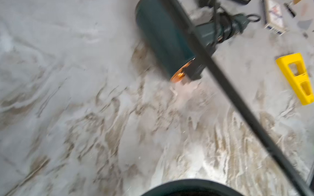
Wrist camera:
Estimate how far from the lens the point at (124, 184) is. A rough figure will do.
240 millimetres
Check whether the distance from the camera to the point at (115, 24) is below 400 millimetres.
yes
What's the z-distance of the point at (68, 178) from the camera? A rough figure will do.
228 millimetres
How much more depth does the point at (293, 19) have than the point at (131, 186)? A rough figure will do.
258 millimetres
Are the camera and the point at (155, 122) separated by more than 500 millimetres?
no
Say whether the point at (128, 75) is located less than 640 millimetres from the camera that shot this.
yes
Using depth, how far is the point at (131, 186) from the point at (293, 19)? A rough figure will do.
613 millimetres
